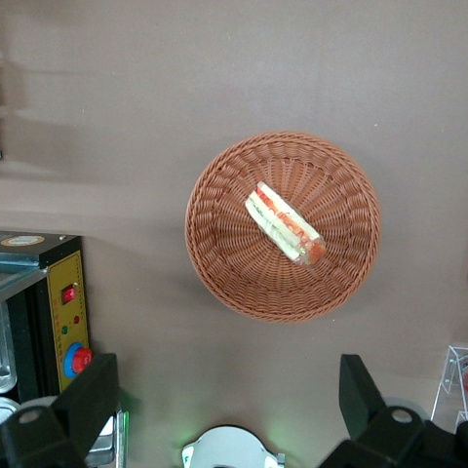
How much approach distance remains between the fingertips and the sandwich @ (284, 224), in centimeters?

Around 36.2 cm forward.

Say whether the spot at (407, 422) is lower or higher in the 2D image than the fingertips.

In the 2D image, the spot at (407, 422) appears lower than the fingertips.

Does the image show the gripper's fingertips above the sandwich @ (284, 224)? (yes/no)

No.

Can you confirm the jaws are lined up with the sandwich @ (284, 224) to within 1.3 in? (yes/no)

No

